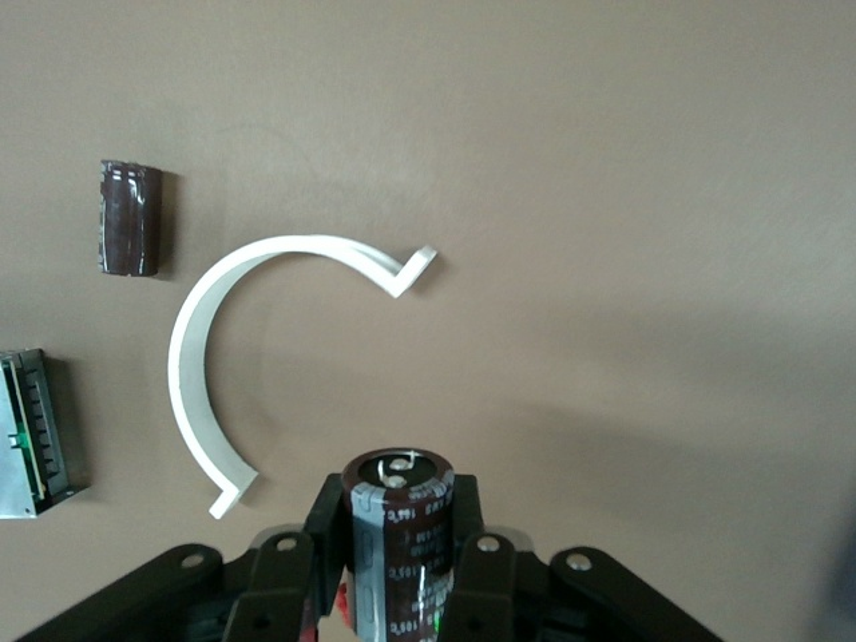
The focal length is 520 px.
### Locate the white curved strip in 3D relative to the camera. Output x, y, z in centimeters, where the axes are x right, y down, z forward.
-12.9, 7.3, 30.3

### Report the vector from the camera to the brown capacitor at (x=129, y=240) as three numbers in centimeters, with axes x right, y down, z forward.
-16.8, -4.8, 28.5

